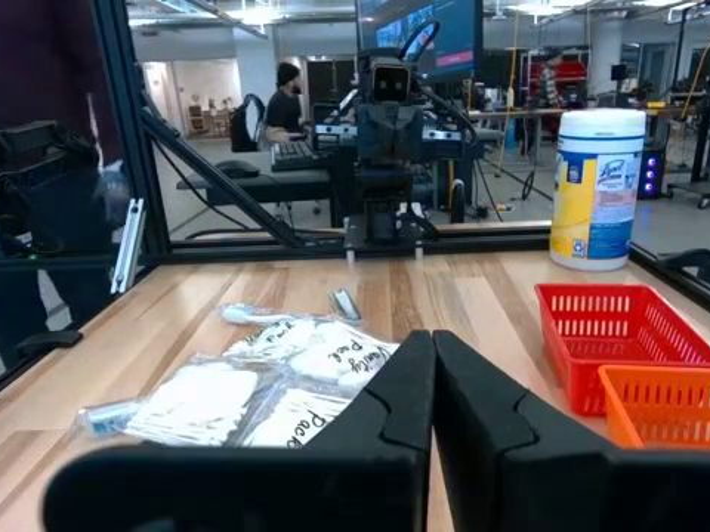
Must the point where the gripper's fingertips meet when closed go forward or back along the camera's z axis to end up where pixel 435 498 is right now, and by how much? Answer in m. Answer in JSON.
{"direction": "forward", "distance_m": 0.192}

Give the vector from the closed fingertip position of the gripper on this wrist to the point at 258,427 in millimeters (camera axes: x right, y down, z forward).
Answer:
(-84, 92, 224)

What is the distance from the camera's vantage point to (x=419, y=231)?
0.764m

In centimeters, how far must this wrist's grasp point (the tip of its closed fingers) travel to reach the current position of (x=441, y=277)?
56.2

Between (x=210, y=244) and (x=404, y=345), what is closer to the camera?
(x=404, y=345)

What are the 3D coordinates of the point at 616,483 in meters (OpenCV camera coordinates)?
(0.019, 0.016, 0.034)

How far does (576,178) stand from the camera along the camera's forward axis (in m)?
0.616

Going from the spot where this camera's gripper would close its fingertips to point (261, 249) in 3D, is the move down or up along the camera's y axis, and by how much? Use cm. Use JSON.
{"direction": "up", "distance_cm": 4.6}

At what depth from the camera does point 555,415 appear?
64 millimetres

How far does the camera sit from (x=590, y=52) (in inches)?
180.10

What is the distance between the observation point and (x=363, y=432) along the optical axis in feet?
0.203

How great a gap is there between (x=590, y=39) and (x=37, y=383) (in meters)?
5.368

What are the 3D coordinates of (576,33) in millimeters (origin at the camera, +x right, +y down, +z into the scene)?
(2151, -2266, 4516)

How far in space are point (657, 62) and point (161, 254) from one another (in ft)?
17.479

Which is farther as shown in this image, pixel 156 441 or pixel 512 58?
pixel 512 58

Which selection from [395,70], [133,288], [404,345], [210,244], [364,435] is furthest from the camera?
[210,244]

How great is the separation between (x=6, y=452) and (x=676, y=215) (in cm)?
446.3

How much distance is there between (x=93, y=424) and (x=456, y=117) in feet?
1.604

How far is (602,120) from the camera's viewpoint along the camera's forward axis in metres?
0.587

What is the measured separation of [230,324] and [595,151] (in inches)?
19.60

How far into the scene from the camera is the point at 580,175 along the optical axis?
2.006 ft

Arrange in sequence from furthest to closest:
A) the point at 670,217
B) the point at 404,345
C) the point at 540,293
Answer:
the point at 670,217 > the point at 540,293 > the point at 404,345

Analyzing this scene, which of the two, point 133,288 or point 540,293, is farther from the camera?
point 133,288

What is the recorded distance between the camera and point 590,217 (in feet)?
2.036

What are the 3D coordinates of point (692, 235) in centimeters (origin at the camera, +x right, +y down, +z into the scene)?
(240.6, -21.6, 324.2)

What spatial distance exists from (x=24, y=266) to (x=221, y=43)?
4.398 meters

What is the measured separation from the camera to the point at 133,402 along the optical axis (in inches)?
15.58
